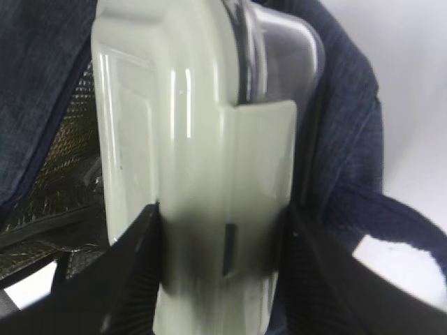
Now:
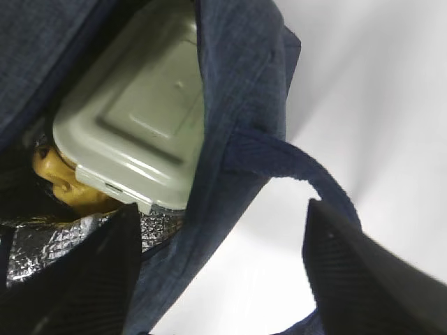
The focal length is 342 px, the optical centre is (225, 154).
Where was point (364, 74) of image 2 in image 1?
[421, 72]
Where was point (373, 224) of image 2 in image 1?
out of view
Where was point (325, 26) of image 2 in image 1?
[367, 32]
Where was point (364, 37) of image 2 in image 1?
[414, 34]
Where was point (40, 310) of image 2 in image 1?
on the gripper
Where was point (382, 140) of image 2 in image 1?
out of view
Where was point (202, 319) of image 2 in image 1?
out of view
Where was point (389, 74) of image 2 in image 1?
out of view
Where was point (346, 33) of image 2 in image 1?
[392, 34]
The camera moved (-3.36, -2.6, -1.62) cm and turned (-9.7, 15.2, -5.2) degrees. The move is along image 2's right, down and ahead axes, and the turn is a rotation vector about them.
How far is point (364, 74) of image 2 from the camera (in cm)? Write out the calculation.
In image 1: (421, 72)
Lens distortion: small
Without the rotation = (421, 72) rotated by (9.7, -15.2, 5.2) degrees = (329, 34)
Parallax in y = 34 - 74 = -40 px
Pixels from centre = 34 - 154 = -120 px
Depth = (focal length * move down - pixels from centre * move ahead) / parallax = (342 * (-2.6) - (-120) * (-1.62)) / (-40) = (-889.2 - 194.4) / (-40) = -1083.6 / (-40) = 27.1 cm
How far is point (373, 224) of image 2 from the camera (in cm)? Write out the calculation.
In image 1: out of view, so can't triangulate
Depth: about 27.0 cm
